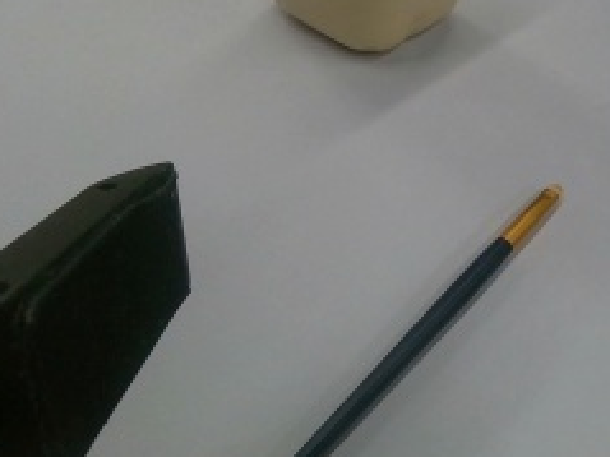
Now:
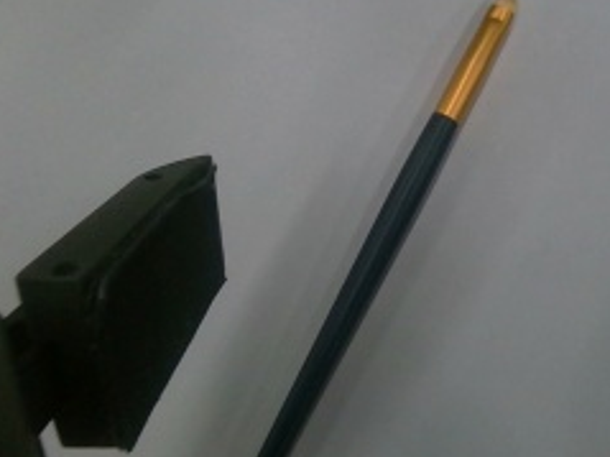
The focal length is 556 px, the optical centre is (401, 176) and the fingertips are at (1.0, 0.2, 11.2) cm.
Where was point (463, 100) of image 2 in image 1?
[519, 234]
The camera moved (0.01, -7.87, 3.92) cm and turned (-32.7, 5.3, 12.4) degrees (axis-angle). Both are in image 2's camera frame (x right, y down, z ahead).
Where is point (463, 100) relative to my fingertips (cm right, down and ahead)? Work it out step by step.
Same point in image 1: (519, 234)
Lens distortion: small
Without the rotation = (519, 234) rotated by (32.7, -5.3, -12.4) degrees = (449, -126)
Parallax in y = -126 - 100 = -226 px
Pixels from centre = -126 - 176 = -302 px
Depth = (focal length × move down - pixels from centre × move ahead) / parallax = (556 × (-7.87) - (-302) × 3.92) / (-226) = (-4375.72 - (-1183.84)) / (-226) = -3191.88 / (-226) = 14.1 cm
Right of the camera = (x - centre x) × depth / focal length = (463 - 401) × 14.1 / 556 = 1.6 cm
Down from the camera = (y - centre y) × depth / focal length = (100 - 176) × 14.1 / 556 = -1.9 cm
Offset = (right, down, depth) - fingertips = (1.6, -1.9, 14.1) - (1.0, 0.2, 11.2) = (0.6, -2.1, 2.9) cm
Is that point where the fingertips would close? no
